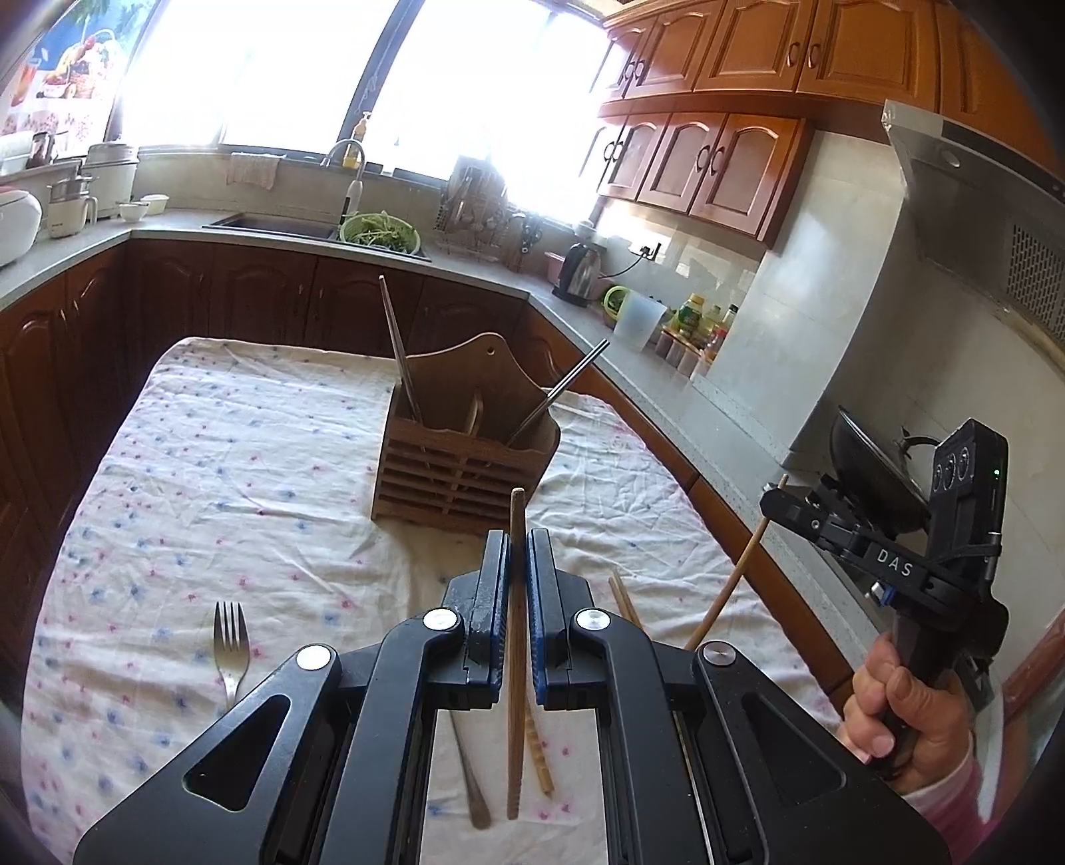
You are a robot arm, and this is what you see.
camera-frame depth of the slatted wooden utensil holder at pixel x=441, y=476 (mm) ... 358
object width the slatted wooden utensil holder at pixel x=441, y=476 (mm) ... 147
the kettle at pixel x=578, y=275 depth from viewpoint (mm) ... 1436
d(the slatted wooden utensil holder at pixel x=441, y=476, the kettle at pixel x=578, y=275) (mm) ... 1290
